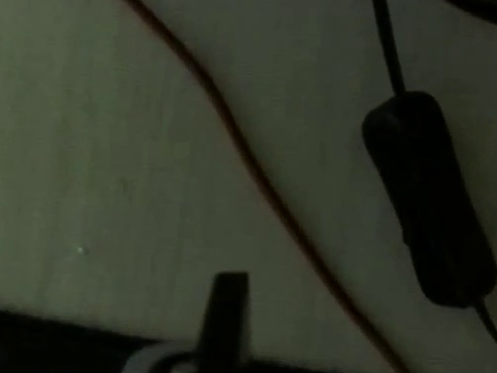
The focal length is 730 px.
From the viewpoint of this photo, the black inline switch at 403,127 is 19 centimetres away.
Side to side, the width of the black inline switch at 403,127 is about 2 centimetres.
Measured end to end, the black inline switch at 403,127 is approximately 6 centimetres.
